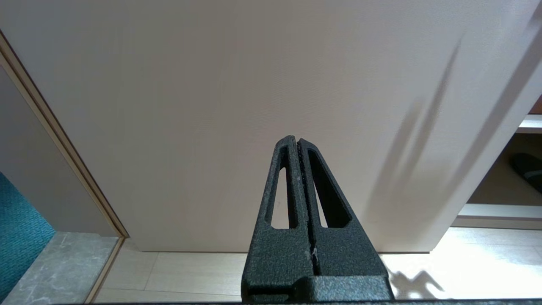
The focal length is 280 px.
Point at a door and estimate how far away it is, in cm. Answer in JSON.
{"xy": [211, 84], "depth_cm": 51.7}
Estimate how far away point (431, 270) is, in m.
0.845
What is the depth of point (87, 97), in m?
0.549
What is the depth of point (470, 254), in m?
0.885
